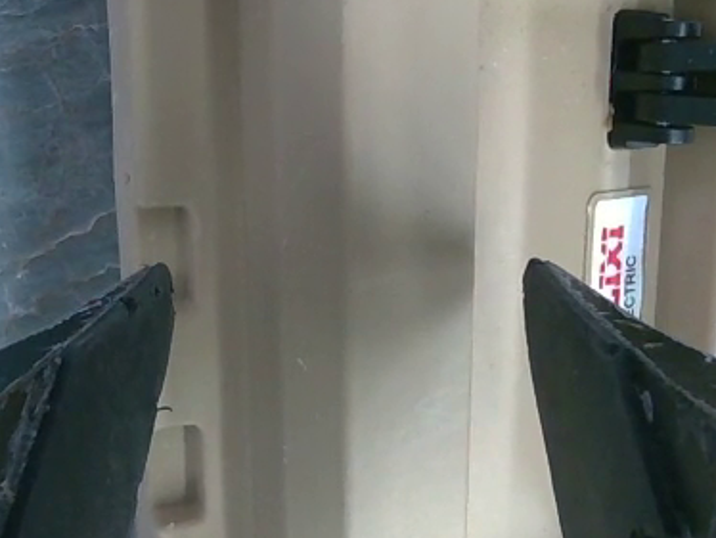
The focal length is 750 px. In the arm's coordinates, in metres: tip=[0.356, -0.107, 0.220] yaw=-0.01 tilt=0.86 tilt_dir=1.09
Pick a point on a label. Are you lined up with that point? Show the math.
Label: at (619, 215)
Spot straight below the gripper: (345, 283)
Error right in the image ~ 0.088 m
Error up in the image ~ 0.006 m
Image right, in the arm's axes = (cos(yaw), sin(yaw)) = (cos(-0.01), sin(-0.01)) = (1.000, -0.010)
Image up, in the arm's axes = (-sin(yaw), cos(yaw)) = (0.010, 1.000)
Move = error right * image right + error up * image up = 0.088 * (1.000, -0.010) + 0.006 * (0.010, 1.000) = (0.088, 0.005) m
Goal = tip + move = (0.356, -0.107) + (0.088, 0.005) = (0.444, -0.102) m
Length of the move = sqrt(0.088**2 + 0.005**2) = 0.088 m
Lined up (within 0.02 m)? 0.088 >= 0.02, so no
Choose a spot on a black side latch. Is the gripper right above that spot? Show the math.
Black side latch: at (678, 81)
Spot straight below the gripper: (345, 283)
Error right in the image ~ 0.088 m
Error up in the image ~ 0.041 m
Image right, in the arm's axes = (cos(yaw), sin(yaw)) = (cos(-0.01), sin(-0.01)) = (1.000, -0.010)
Image up, in the arm's axes = (-sin(yaw), cos(yaw)) = (0.010, 1.000)
Move = error right * image right + error up * image up = 0.088 * (1.000, -0.010) + 0.041 * (0.010, 1.000) = (0.088, 0.040) m
Goal = tip + move = (0.356, -0.107) + (0.088, 0.040) = (0.444, -0.067) m
Length of the move = sqrt(0.088**2 + 0.040**2) = 0.097 m
Lined up (within 0.02 m)? 0.097 >= 0.02, so no
